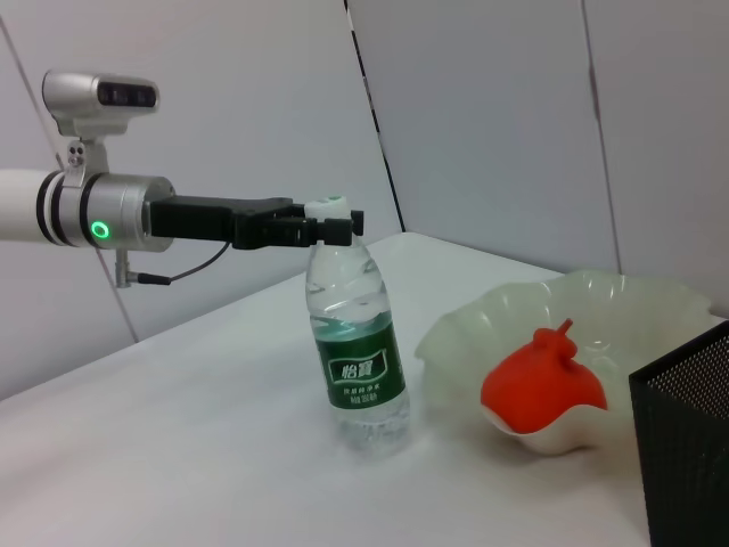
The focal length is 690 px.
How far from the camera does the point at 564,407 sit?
0.450 m

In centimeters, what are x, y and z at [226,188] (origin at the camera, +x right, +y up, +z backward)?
(-18.9, 11.2, -89.1)

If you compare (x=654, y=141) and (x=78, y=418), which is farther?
(x=78, y=418)

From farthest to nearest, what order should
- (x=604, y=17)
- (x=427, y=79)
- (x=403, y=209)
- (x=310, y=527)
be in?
(x=403, y=209)
(x=427, y=79)
(x=604, y=17)
(x=310, y=527)

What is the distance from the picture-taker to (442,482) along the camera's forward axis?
0.474 metres

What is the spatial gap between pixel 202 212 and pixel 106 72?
0.422 m

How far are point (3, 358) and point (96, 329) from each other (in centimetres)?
10.4

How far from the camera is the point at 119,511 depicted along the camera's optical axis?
0.541 metres

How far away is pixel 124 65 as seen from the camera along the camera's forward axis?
2.650 feet

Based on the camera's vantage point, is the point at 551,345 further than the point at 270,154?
No

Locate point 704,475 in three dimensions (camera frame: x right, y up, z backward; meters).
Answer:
(0.151, -0.091, -0.317)

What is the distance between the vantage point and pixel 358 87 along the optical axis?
942mm

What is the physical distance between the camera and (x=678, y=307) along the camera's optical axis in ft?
1.702

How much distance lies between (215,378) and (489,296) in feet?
0.992

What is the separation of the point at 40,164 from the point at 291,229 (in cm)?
46.8

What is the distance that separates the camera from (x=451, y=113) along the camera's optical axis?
2.662ft

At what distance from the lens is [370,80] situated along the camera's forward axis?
940 mm

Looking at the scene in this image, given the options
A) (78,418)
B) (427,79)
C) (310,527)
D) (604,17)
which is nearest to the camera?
(310,527)

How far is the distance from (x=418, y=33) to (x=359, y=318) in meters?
0.464

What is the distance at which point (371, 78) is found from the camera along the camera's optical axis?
0.934m

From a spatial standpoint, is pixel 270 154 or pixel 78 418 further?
pixel 270 154

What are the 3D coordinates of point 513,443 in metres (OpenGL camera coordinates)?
(0.100, -0.120, -0.494)

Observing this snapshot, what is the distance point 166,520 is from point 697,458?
0.373 metres
